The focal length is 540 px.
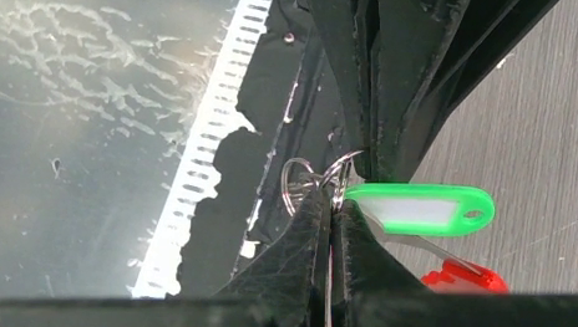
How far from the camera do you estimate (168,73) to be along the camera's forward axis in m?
0.455

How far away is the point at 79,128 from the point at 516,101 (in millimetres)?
355

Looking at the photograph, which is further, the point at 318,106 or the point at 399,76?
the point at 318,106

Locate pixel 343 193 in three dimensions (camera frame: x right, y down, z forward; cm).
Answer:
(1.5, 0.8, 14.5)

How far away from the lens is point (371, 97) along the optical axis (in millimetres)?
126

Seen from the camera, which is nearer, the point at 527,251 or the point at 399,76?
the point at 399,76

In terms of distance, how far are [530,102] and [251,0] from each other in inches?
9.88

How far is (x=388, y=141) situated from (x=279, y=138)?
11.81 inches

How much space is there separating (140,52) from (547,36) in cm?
34.5

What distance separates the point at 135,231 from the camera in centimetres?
42.4

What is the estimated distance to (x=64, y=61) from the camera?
1.530 feet

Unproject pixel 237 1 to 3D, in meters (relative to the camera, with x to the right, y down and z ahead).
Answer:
(-0.044, -0.140, 0.467)

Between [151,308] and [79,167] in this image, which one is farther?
[79,167]

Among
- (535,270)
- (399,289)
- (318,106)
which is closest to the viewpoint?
(399,289)

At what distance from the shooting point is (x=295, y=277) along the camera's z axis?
0.090m

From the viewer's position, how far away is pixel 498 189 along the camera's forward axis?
1.336 ft

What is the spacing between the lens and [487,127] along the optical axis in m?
0.421

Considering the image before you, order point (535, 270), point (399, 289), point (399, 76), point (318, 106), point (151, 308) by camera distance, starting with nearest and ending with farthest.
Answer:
point (151, 308), point (399, 289), point (399, 76), point (535, 270), point (318, 106)

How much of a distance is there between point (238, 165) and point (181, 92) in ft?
0.262

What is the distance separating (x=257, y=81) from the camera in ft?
1.465

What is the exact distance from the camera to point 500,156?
1.358 ft

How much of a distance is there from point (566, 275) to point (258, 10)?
32.7 centimetres

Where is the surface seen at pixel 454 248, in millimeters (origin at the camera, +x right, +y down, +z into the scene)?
(125, 64, 400)
